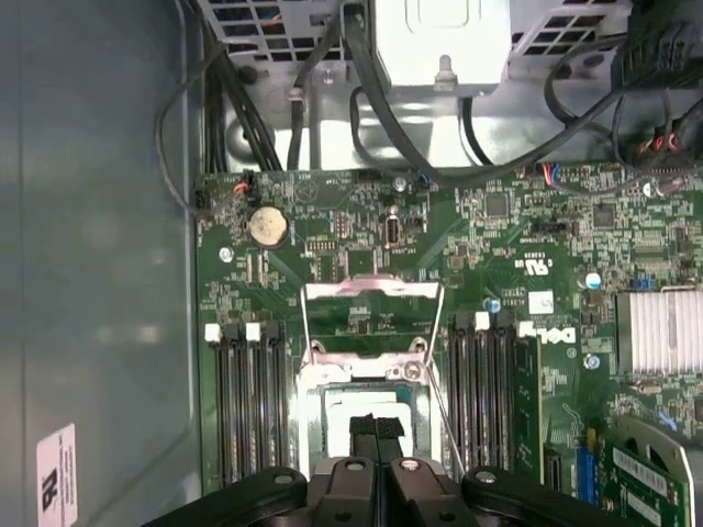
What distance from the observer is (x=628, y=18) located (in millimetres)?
189

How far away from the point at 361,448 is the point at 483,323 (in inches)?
4.15

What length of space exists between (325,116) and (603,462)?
234 mm

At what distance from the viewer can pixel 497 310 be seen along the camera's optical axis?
8.92 inches

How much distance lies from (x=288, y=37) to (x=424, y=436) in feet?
0.719

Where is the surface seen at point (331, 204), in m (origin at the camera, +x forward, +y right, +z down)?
(0.236, -0.011, -0.035)

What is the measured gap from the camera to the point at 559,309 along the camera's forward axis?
235mm

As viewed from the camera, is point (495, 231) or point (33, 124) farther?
point (495, 231)

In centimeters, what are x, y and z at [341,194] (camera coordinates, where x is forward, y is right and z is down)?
(23.6, -0.6, -4.0)

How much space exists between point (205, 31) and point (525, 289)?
0.723ft

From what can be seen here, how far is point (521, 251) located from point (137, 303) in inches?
7.48

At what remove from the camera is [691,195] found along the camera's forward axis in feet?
0.771

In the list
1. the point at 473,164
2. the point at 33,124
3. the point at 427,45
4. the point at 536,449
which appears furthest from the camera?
the point at 473,164

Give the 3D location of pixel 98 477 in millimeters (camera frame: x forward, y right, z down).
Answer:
(145, -86, 70)

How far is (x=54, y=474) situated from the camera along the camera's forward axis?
0.124m

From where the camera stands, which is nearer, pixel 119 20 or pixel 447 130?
pixel 119 20

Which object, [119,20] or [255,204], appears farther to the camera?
[255,204]

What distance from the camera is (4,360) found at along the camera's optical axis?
10.7 centimetres

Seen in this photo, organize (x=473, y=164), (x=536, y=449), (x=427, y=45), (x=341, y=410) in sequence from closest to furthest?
(x=427, y=45) < (x=536, y=449) < (x=341, y=410) < (x=473, y=164)

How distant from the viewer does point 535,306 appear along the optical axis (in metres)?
0.234

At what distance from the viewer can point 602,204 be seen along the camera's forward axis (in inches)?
9.24

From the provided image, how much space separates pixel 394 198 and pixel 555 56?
0.123 metres

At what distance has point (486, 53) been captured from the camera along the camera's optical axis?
153 millimetres
